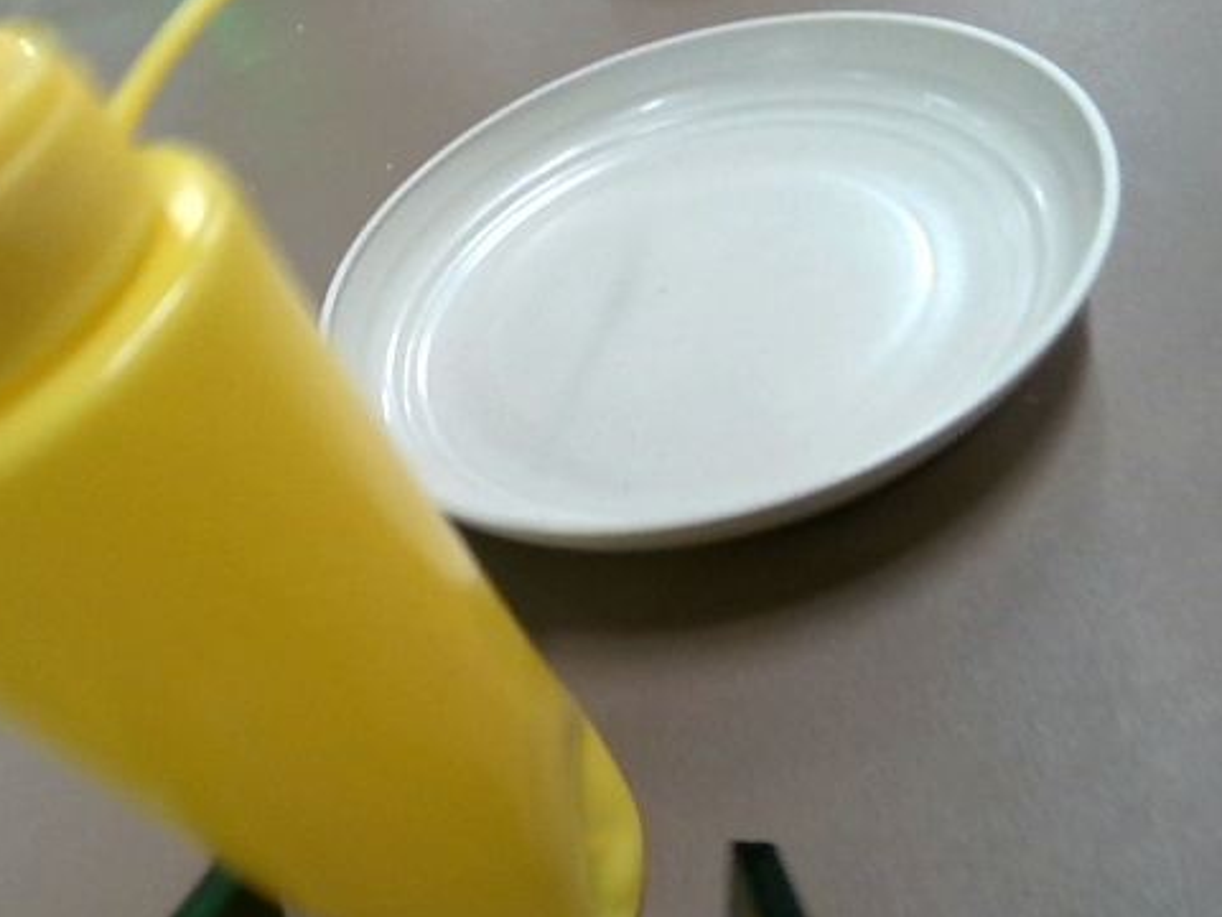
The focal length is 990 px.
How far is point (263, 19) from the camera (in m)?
0.527
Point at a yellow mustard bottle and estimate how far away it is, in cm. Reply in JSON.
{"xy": [75, 464], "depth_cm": 6.6}
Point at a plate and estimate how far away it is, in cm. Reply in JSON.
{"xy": [731, 273], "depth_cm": 26.1}
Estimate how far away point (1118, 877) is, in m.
0.151
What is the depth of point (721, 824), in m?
0.174
